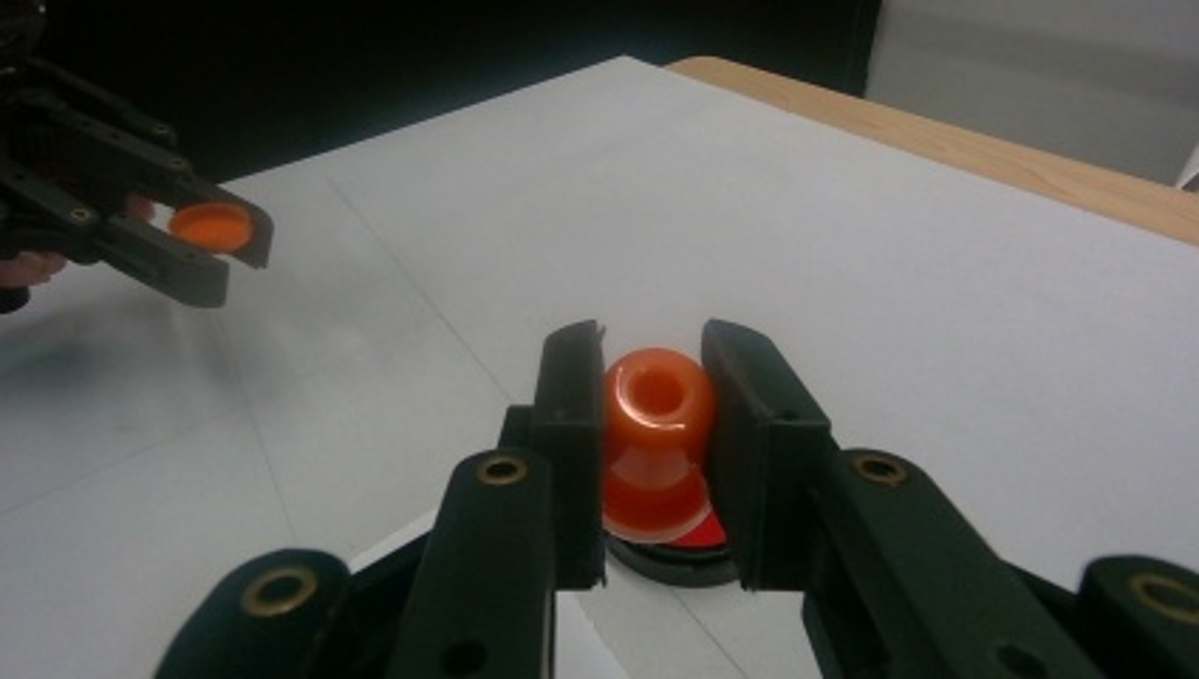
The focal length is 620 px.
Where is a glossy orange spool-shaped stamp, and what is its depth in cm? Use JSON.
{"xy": [660, 397], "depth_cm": 9.6}
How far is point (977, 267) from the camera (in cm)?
28.6
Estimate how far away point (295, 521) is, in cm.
21.6
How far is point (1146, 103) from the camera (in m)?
1.249
